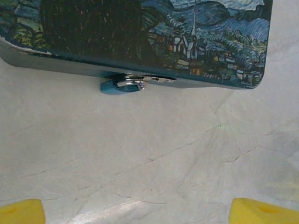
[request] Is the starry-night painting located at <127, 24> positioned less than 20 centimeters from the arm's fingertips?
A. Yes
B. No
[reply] A
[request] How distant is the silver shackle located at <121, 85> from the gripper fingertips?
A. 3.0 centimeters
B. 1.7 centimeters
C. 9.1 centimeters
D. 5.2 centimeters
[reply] C
